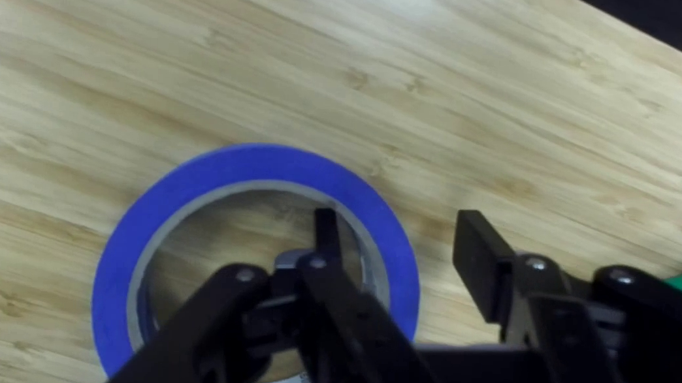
What depth does the camera see the surface at [330, 45] at?
A. 24.7 cm
B. 16.1 cm
B
Which has the lower depth value, the surface at [45, 296] or the surface at [539, 291]?
A. the surface at [539, 291]
B. the surface at [45, 296]
A
Which one is closer to the lens, the surface at [462, 305] or the surface at [126, 205], in this image?
A. the surface at [126, 205]
B. the surface at [462, 305]
A
Compared with the surface at [535, 293], is the surface at [608, 239] closer to the camera?
A. Yes
B. No
B
